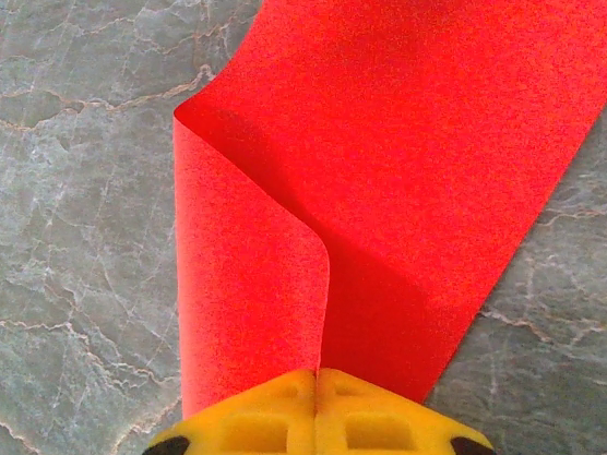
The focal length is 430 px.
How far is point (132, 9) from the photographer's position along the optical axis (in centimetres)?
16.1

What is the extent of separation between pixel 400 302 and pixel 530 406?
31 millimetres

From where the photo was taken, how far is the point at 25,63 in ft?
0.603

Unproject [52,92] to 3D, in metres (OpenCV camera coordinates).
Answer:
(-0.098, -0.053, 0.170)

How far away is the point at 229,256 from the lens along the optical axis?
110mm

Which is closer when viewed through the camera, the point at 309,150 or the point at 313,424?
the point at 313,424

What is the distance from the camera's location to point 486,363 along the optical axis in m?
0.083

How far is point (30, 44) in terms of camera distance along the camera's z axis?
18.6 cm

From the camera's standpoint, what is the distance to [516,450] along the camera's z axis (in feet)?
0.255

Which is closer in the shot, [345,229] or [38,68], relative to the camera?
[345,229]

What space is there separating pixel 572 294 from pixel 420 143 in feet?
0.143

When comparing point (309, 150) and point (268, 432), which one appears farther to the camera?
point (309, 150)

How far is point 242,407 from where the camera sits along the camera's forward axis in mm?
73

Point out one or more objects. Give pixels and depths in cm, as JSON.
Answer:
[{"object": "sheet", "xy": [402, 135], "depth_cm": 9.8}]

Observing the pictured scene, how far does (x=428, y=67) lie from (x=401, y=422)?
77 mm

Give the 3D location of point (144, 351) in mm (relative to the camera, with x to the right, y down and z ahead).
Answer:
(-44, 35, 121)

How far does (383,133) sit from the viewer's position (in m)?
0.100

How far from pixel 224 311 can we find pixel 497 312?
0.063 metres
